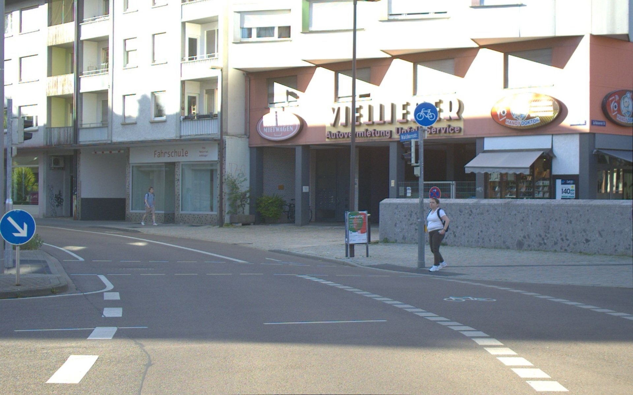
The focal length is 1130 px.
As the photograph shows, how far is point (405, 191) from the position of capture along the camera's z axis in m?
45.2

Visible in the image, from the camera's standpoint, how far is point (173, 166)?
54443mm

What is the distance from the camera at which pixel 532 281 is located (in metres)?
25.4

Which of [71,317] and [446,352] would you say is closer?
[446,352]

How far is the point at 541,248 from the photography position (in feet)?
104

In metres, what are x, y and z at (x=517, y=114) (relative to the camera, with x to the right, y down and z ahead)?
(7.35, -2.85, 40.90)

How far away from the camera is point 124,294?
2053 centimetres

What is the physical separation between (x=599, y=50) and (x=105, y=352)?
30386 millimetres

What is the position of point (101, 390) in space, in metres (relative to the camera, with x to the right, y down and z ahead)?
(-1.68, 1.55, 8.92)

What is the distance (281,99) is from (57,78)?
57.8 feet

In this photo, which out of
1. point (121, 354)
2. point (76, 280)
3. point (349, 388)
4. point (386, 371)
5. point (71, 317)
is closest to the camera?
point (349, 388)

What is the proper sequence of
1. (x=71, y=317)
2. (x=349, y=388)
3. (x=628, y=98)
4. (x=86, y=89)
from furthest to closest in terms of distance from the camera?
1. (x=86, y=89)
2. (x=628, y=98)
3. (x=71, y=317)
4. (x=349, y=388)

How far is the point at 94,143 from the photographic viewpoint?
197 ft

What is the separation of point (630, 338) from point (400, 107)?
32578mm

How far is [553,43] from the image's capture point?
39126 millimetres

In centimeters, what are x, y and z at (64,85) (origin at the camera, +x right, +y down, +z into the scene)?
(-1376, -592, 6216)

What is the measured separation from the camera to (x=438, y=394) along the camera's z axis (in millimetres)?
9150

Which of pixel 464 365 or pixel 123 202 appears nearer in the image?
pixel 464 365

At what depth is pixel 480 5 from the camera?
42.1 m

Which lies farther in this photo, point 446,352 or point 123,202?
point 123,202

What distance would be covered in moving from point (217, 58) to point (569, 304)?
3727 centimetres

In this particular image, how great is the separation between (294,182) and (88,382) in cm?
4408

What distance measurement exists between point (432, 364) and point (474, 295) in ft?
35.1
